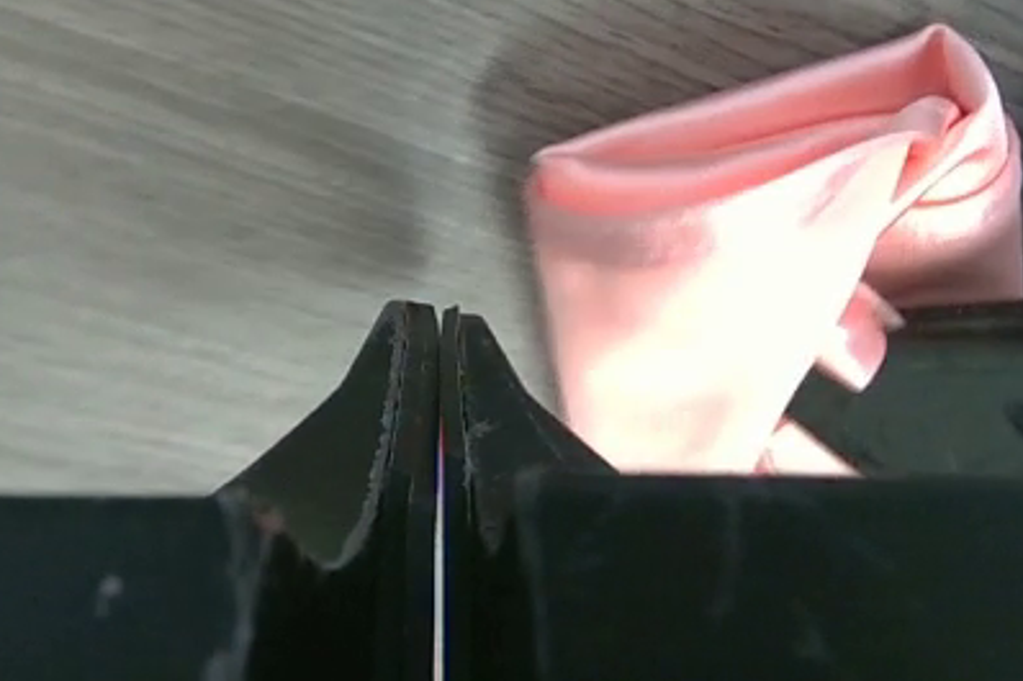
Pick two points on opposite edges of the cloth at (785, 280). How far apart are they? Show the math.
True size ≈ 7.7 cm
Edge pixels: (553, 353), (1020, 208)
Apparent size = √((1020 − 553)² + (353 − 208)²) = 489 px
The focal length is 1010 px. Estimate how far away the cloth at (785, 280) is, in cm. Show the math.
Depth = focal length × true size ÷ apparent size = 1010 × 7.7 ÷ 489 = 15.9 cm
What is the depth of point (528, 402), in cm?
10.4
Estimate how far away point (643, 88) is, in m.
0.157
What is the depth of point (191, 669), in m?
0.031
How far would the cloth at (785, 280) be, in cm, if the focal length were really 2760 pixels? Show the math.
Depth = focal length × true size ÷ apparent size = 2760 × 7.7 ÷ 489 = 43.5 cm
